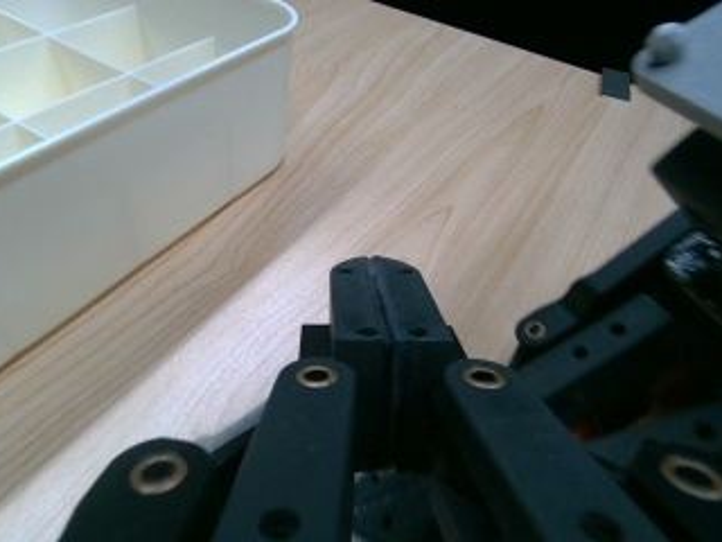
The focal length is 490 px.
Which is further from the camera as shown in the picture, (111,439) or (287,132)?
(287,132)

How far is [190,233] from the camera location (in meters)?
0.227

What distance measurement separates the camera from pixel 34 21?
0.276m

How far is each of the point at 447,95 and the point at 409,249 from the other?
16.0cm

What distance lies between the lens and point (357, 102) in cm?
32.7

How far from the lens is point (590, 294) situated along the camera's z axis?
13.0cm

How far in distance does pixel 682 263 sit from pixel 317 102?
0.818 feet

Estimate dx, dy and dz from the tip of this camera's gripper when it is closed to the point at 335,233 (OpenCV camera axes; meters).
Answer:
(-0.014, -0.026, 0.125)

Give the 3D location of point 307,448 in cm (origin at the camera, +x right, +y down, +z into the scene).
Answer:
(-0.6, 2.1, 5.7)

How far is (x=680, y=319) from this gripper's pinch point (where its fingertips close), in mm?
75

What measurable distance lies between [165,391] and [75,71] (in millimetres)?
191

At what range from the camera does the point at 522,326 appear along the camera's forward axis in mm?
133

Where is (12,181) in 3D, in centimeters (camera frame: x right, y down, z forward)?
(-10.0, -2.6, 13.2)

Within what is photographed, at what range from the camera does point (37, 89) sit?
24.9 cm

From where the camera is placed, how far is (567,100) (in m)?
0.362

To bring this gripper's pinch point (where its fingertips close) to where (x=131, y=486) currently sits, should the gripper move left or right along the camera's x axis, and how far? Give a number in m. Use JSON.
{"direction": "left", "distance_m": 0.026}

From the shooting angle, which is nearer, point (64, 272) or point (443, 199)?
point (64, 272)

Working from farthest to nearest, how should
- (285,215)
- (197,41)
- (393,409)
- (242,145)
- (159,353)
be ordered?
(197,41) → (285,215) → (242,145) → (159,353) → (393,409)

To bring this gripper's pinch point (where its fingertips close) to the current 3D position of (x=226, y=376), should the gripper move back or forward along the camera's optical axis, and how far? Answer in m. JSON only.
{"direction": "forward", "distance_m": 0.067}

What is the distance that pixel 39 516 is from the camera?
0.140 meters

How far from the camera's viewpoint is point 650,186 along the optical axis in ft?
0.986

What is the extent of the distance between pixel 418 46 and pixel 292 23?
21.3 cm

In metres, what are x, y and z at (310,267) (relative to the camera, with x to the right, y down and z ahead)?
(-0.023, -0.002, 0.223)

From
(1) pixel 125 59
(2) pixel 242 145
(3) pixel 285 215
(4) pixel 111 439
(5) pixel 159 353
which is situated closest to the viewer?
(4) pixel 111 439

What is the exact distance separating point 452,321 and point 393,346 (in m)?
0.136

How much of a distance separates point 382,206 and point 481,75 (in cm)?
18.0

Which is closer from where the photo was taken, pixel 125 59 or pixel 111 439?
pixel 111 439
